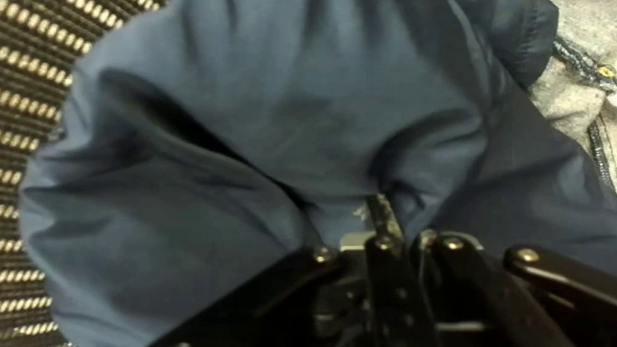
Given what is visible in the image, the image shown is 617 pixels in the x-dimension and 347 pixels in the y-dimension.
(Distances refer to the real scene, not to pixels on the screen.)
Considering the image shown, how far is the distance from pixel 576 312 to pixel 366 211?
0.074 meters

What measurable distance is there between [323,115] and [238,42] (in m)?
0.037

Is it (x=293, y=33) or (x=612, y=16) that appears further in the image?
(x=612, y=16)

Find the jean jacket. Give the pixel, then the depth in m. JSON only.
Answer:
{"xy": [306, 68], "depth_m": 0.149}

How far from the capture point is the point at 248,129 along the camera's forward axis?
0.513 feet

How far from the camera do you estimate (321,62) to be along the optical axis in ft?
0.489

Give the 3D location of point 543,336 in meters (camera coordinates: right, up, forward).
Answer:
(0.043, -0.030, 0.083)

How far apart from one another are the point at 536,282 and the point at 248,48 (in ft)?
0.354

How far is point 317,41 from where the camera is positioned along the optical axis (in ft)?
0.483

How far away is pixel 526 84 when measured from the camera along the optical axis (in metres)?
0.224

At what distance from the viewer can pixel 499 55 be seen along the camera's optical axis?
20.3 centimetres

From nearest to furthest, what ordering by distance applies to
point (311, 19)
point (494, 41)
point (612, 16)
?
point (311, 19), point (494, 41), point (612, 16)

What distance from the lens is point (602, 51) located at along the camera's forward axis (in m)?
0.238

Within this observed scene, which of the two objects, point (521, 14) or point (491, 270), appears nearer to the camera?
point (491, 270)

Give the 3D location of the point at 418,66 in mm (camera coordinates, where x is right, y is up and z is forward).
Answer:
(37, 36, 151)

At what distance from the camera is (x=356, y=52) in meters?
0.149

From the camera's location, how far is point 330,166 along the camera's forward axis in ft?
0.533
